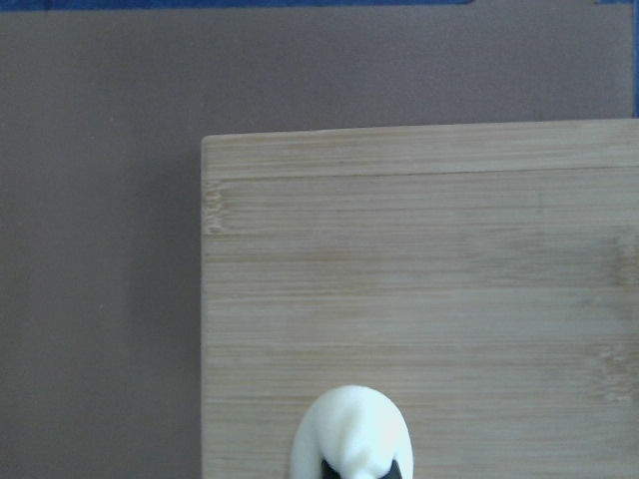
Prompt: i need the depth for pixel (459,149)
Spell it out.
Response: nineteen centimetres

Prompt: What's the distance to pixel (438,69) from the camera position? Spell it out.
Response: twenty-one centimetres

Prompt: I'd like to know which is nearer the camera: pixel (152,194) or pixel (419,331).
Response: pixel (419,331)

